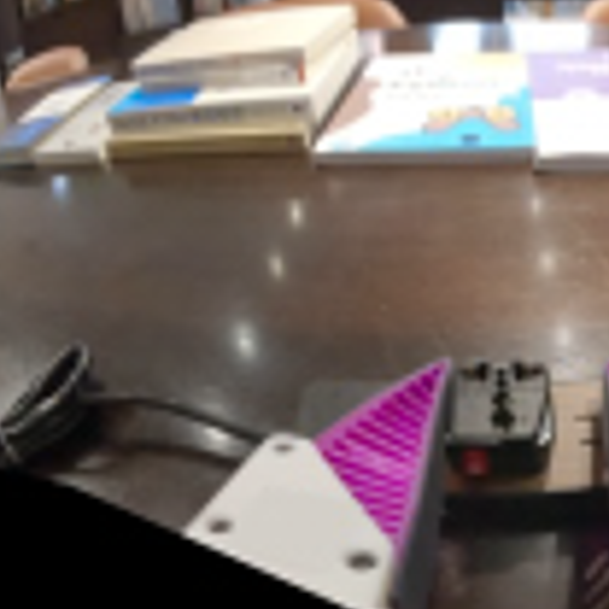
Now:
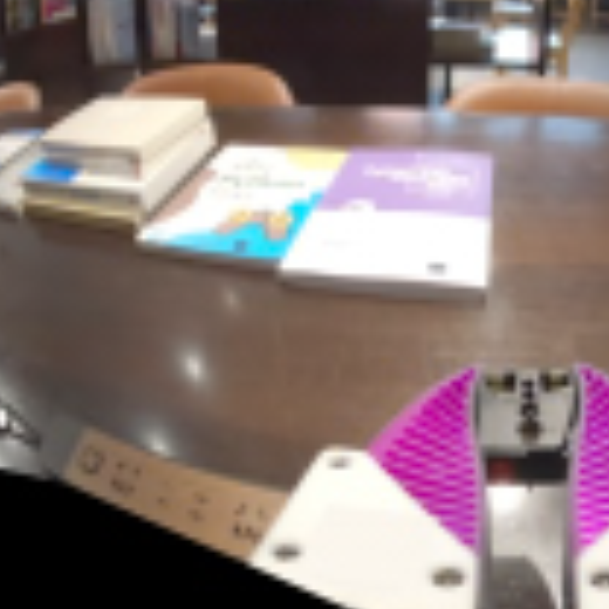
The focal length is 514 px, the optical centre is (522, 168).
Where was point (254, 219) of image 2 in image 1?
[466, 115]
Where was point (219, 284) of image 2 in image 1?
[456, 182]
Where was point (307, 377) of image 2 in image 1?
out of view
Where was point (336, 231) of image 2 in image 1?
[573, 116]
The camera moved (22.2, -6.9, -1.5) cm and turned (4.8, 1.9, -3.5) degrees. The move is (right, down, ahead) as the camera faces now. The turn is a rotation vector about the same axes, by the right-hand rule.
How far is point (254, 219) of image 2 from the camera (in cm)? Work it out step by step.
Match in image 1: (466, 115)
Lens distortion: too large to triangulate
Depth ≈ 50.0 cm
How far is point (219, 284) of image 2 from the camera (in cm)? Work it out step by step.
Match in image 1: (456, 182)
Lens distortion: too large to triangulate
Depth ≈ 42.0 cm
